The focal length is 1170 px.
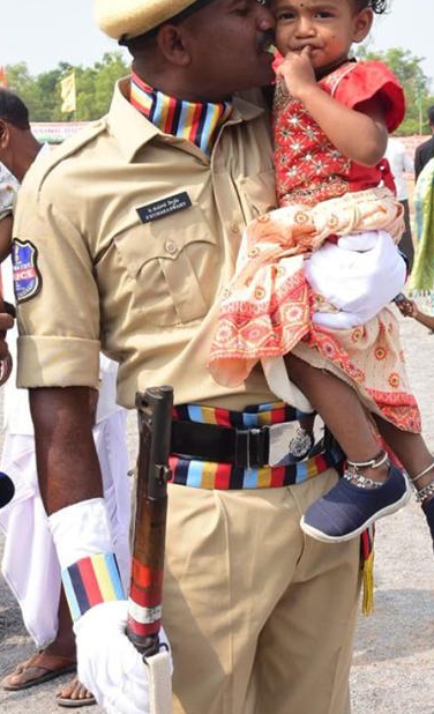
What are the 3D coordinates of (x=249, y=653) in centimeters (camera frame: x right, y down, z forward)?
(6, 55, 219)

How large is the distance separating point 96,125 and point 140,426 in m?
0.69

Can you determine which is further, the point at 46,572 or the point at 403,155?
the point at 403,155

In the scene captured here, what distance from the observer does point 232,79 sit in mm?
2173

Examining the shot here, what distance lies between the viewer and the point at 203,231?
217 cm

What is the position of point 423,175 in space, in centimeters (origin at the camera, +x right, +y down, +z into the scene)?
(180, -159, 1023)

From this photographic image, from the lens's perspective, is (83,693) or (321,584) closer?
(321,584)

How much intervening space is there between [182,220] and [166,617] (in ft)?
2.40

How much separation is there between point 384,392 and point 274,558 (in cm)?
38

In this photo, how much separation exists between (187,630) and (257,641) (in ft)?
0.71

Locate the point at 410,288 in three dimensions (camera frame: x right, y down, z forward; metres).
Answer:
(1.96, -0.70, 11.88)

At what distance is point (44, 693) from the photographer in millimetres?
4067

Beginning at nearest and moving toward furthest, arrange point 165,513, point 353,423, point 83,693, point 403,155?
point 165,513, point 353,423, point 83,693, point 403,155

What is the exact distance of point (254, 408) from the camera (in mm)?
2174

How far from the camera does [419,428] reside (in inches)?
94.5

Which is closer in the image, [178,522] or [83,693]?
[178,522]

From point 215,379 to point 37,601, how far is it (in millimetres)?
2225

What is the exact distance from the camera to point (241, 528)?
2145 mm

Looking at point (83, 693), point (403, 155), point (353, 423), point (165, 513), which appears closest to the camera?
point (165, 513)

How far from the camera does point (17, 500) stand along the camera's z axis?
4150 millimetres

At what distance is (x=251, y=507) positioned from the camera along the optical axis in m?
2.15

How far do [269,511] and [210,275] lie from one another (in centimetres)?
45

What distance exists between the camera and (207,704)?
7.06 feet
